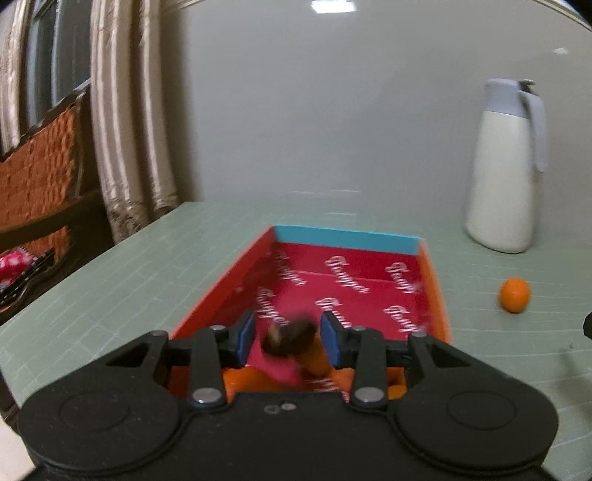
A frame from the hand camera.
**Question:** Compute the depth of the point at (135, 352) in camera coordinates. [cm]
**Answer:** 7.8

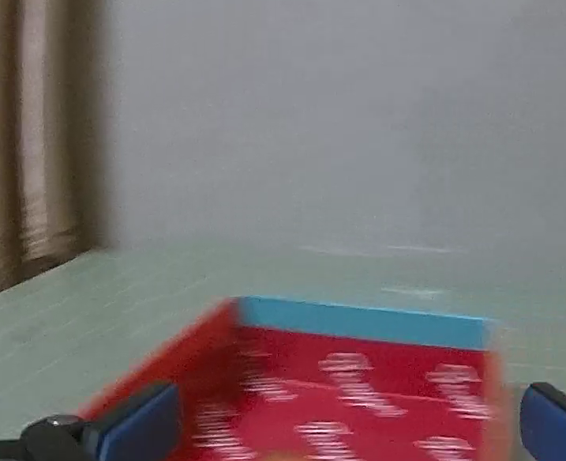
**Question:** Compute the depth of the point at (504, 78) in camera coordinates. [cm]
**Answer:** 53.4

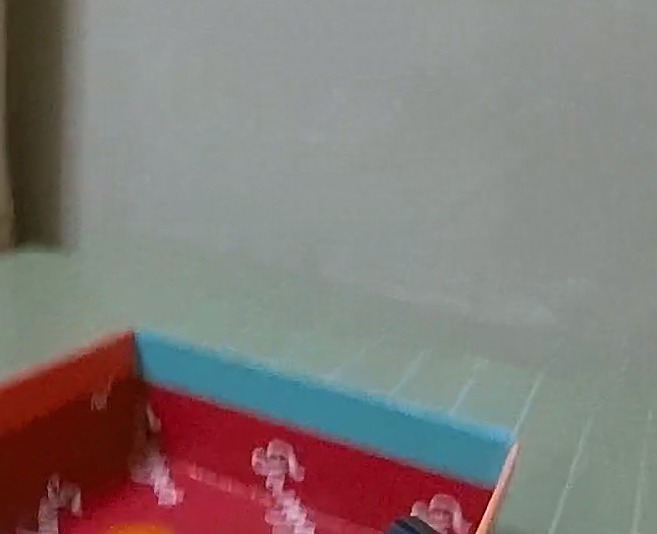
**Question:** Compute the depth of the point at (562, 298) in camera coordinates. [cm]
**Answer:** 48.4

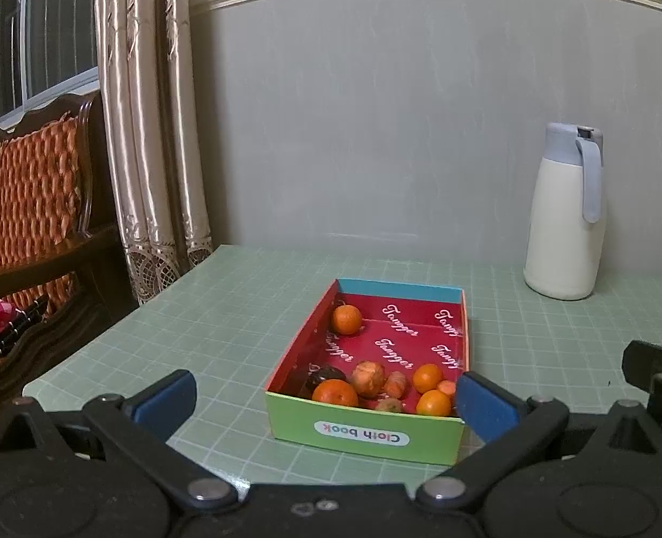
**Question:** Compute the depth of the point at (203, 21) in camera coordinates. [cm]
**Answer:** 70.3

